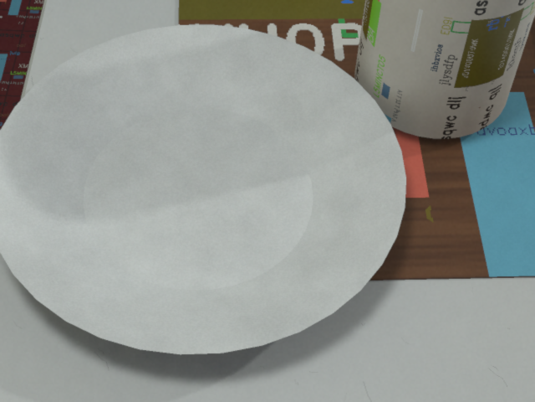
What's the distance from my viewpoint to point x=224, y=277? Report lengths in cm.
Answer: 41.0
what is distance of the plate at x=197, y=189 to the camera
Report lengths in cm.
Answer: 43.6
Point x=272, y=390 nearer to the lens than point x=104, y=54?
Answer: Yes.
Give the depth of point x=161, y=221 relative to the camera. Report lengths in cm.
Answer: 42.6
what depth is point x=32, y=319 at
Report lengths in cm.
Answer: 40.1
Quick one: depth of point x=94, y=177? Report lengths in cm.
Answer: 43.8
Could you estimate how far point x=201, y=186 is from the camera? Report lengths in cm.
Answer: 43.8
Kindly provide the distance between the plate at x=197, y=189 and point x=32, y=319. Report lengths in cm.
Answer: 8.9
